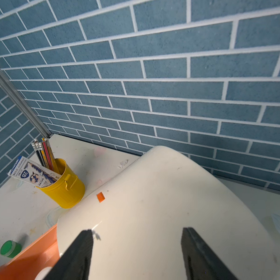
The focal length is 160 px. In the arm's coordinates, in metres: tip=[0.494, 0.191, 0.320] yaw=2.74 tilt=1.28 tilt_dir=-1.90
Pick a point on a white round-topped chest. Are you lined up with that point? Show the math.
White round-topped chest: pixel (161, 194)
Spot straight below the gripper: (149, 259)
Error right in the picture ≈ 0.018 m
Error up in the picture ≈ 0.053 m
Picture right, in the arm's axes = (cos(yaw), sin(yaw)) = (cos(2.74), sin(2.74)) = (-0.920, 0.391)
Picture up, in the arm's axes = (-sin(yaw), cos(yaw)) = (-0.391, -0.920)
Move = error right × picture right + error up × picture up = 0.018 × (-0.920, 0.391) + 0.053 × (-0.391, -0.920) = (-0.037, -0.042) m
Goal = tip + move = (0.494, 0.191) + (-0.037, -0.042) = (0.457, 0.149) m
Distance to move = √((-0.037)² + (-0.042)²) = 0.056 m
Lined up (within 0.02 m)? 0.056 ≥ 0.02, so no
